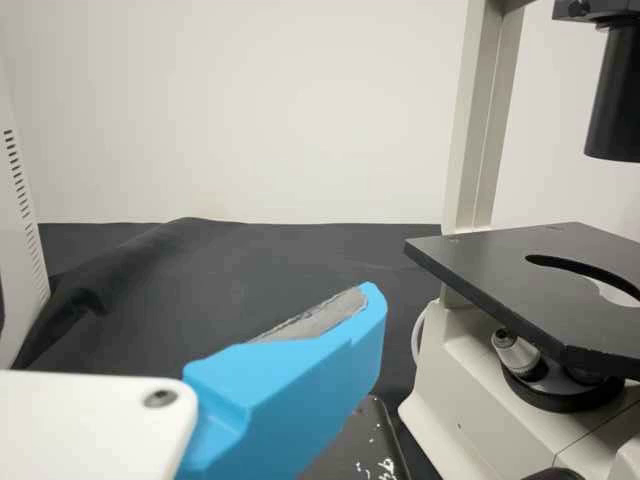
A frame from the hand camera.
Operator: How far does point (35, 311) lie from the point of view of this shot? I need it in cm.
Robot: 57.2 cm
Operator: How far does point (37, 238) lie from the point of view of this shot? I need it in cm.
Robot: 58.7 cm
Operator: How far does point (63, 218) lie from the point of view of this shot? I need it in cm.
Robot: 103.3 cm
